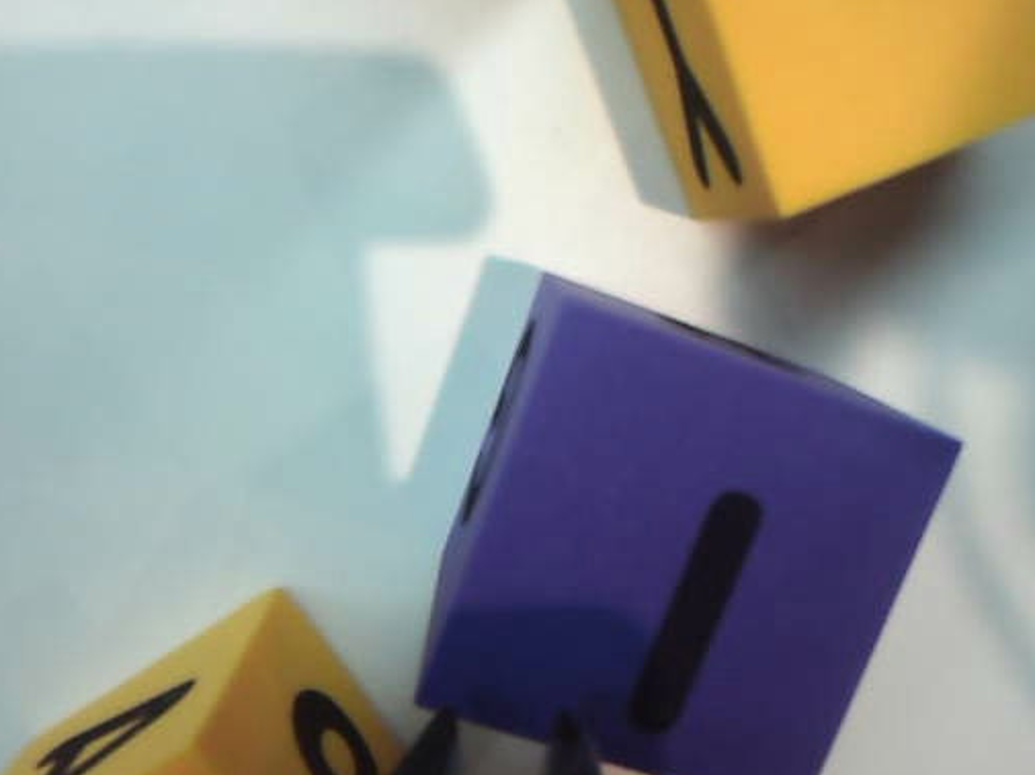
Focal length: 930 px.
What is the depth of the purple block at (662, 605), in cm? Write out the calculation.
Real size ≈ 5.1 cm
Edges: (608, 756), (754, 354)
Apparent size = √((754 - 608)² + (756 - 354)²) = 428 px
Distance from the camera = focal length · real size / apparent size = 930 · 5.1 / 428 = 11.1 cm
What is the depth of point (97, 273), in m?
0.14
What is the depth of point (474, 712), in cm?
10.8
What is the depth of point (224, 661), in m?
0.13
